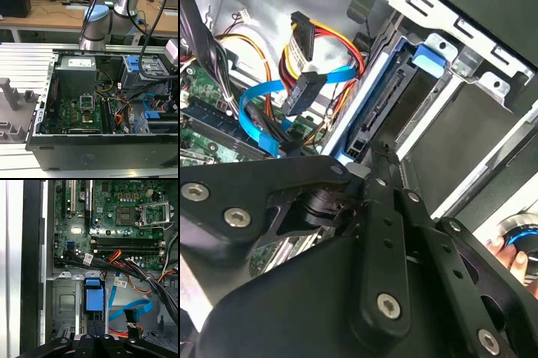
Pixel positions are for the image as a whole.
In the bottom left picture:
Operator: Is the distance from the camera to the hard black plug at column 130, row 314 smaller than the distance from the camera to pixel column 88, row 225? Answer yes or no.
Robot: yes
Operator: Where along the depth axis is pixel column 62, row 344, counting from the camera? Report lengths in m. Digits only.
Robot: 0.104
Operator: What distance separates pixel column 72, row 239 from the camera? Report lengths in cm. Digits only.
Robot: 32.6
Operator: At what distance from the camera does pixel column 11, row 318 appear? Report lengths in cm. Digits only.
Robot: 33.4
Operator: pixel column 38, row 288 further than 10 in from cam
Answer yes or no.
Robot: no
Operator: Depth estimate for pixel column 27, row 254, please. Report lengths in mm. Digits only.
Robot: 164
